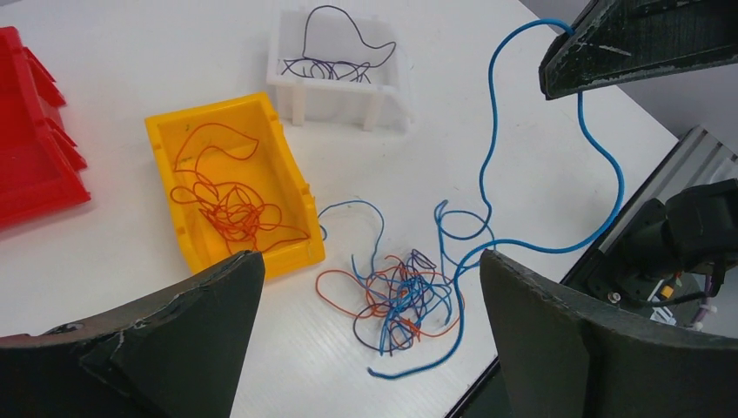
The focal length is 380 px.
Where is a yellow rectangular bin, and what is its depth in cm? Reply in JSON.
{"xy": [237, 189], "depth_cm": 42.0}
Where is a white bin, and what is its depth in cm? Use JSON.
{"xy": [370, 104], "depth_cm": 44.3}
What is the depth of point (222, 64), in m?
0.489
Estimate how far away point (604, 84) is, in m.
0.148
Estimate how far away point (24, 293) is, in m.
0.348
